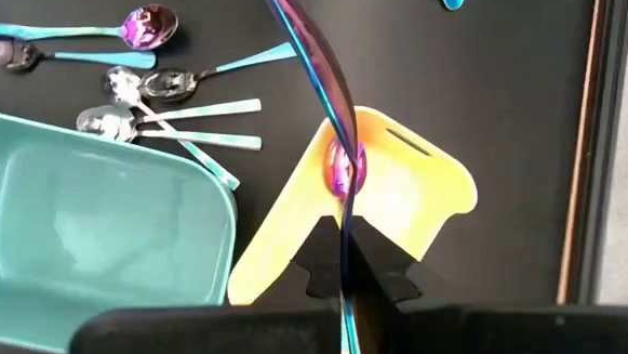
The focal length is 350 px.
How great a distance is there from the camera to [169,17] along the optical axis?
1.065 feet

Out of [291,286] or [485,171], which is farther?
[485,171]

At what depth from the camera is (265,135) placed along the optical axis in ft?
1.17

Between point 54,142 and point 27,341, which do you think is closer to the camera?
point 27,341

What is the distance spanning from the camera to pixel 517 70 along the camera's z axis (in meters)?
0.37

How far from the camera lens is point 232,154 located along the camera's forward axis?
354 millimetres

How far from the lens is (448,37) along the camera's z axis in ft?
1.21

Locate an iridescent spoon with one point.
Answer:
[322, 83]

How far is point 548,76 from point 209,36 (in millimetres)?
355

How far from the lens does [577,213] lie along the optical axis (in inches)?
14.74

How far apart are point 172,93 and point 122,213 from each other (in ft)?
0.43

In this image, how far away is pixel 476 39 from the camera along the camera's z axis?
0.37 meters

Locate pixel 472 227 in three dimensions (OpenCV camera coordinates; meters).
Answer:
(0.166, 0.053, 0.371)

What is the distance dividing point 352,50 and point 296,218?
0.590 ft

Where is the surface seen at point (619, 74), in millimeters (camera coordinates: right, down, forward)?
(310, -104, 365)

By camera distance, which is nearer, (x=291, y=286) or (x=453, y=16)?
(x=291, y=286)

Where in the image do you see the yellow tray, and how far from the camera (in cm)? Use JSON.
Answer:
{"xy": [414, 202], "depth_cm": 36.1}

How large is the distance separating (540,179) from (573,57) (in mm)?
132

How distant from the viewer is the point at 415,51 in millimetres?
366
